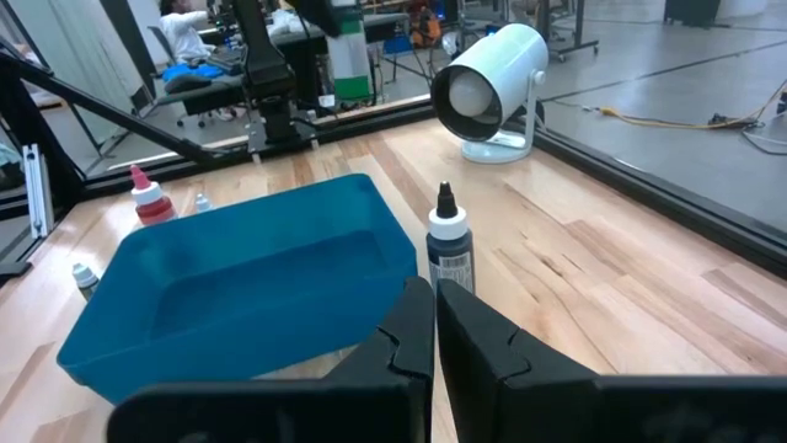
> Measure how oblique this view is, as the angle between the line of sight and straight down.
58 deg
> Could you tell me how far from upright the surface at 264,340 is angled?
6 deg
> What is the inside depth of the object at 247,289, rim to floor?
67 millimetres
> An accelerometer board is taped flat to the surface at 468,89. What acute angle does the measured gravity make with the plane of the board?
2 deg
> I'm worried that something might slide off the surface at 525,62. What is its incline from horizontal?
56 deg
